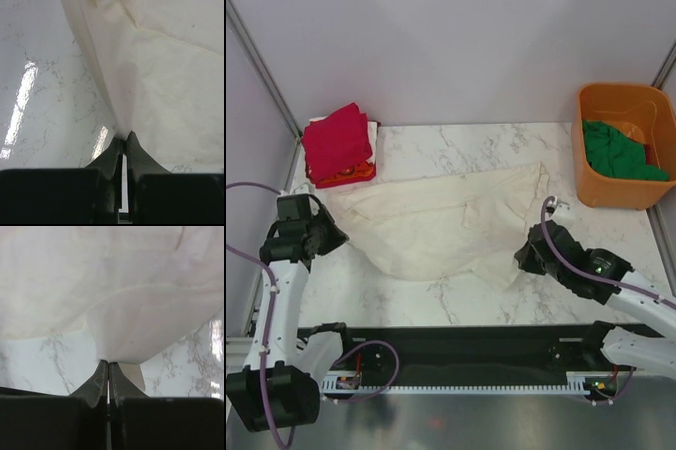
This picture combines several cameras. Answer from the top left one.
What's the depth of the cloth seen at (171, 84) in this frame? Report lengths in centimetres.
31.6 centimetres
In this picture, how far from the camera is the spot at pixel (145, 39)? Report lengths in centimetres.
28.4 centimetres
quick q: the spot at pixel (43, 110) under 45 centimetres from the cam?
Yes
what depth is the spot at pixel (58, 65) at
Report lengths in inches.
10.2 inches
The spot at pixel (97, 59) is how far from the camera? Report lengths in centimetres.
26.9 centimetres
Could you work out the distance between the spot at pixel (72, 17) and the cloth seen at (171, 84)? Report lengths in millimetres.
187 millimetres
